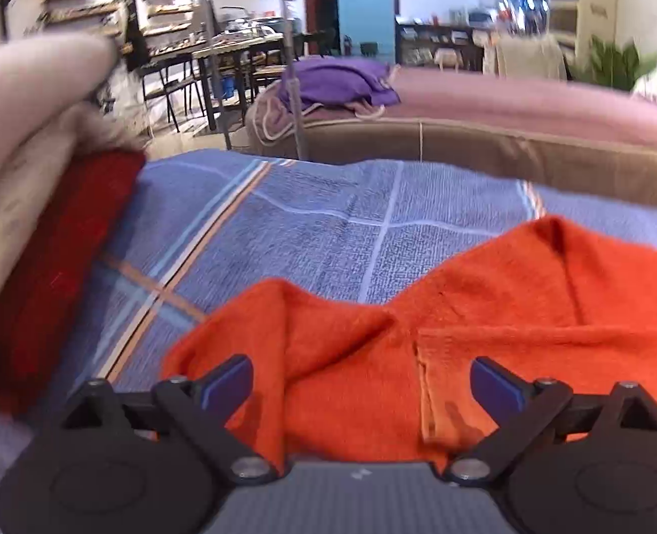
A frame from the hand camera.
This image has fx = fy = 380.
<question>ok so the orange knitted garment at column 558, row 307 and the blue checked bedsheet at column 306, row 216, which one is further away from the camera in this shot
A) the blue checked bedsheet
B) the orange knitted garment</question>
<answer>A)</answer>
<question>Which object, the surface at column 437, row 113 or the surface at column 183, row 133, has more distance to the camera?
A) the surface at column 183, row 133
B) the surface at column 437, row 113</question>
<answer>A)</answer>
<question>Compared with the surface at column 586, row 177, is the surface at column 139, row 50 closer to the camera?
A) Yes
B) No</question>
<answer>B)</answer>
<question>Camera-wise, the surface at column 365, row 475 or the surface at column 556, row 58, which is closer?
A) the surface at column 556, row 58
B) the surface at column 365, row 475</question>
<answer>B)</answer>
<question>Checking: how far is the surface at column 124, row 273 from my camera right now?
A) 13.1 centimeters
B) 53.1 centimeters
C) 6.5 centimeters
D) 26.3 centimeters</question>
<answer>D)</answer>
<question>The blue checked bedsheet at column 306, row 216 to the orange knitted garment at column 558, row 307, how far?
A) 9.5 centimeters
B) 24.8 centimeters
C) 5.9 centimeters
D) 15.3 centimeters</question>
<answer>B)</answer>
